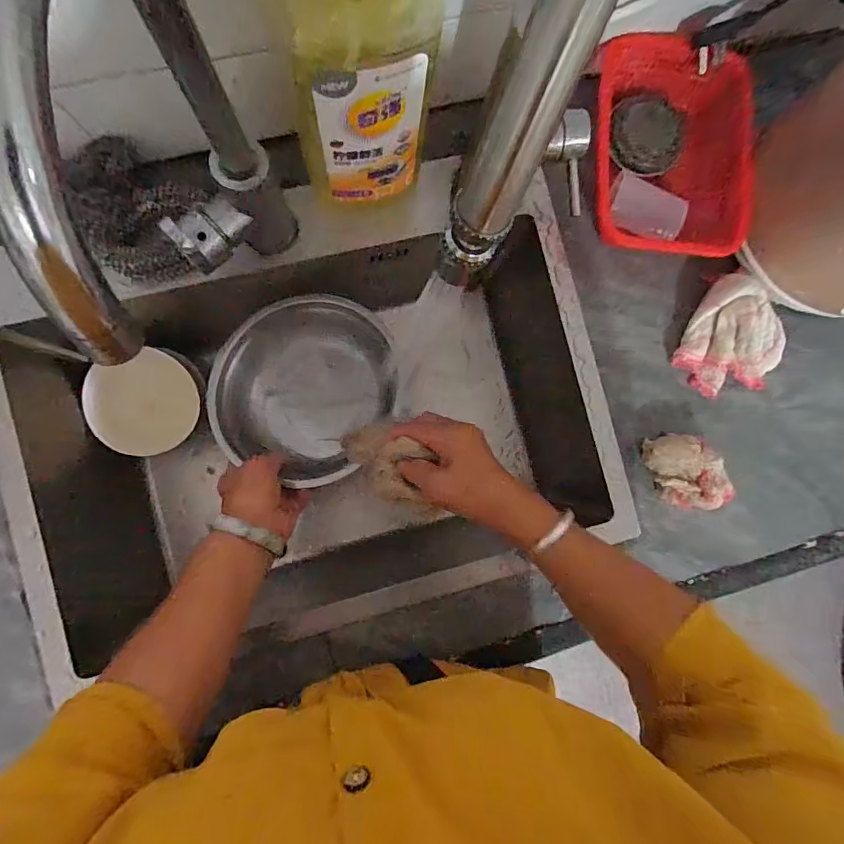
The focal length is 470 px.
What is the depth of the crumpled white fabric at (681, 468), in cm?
47.5
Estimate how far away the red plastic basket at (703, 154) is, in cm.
46.6
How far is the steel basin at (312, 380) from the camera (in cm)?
53.8
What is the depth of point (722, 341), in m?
0.446
